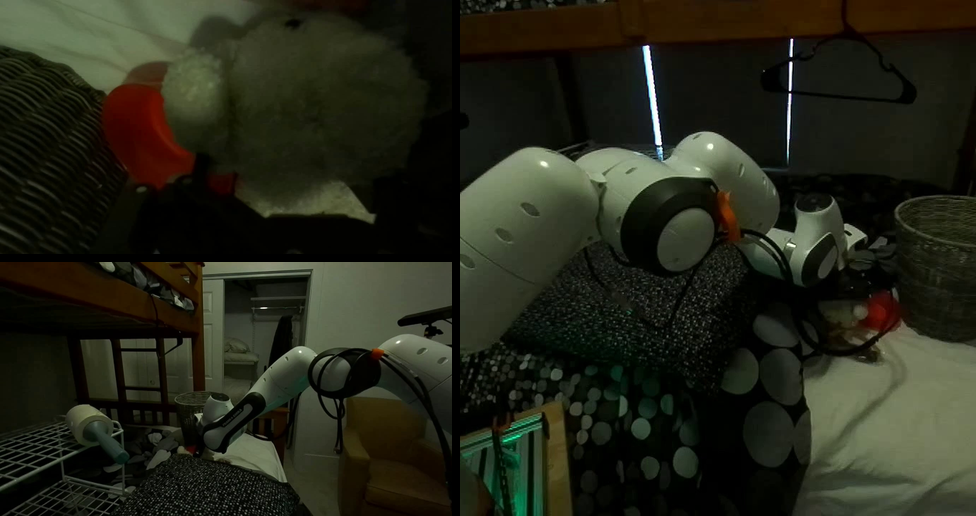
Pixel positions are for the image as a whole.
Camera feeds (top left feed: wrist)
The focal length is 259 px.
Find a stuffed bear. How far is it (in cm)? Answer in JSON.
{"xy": [317, 102], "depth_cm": 10.8}
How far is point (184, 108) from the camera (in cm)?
11.2
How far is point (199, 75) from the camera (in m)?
0.11
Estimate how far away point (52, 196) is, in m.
0.17
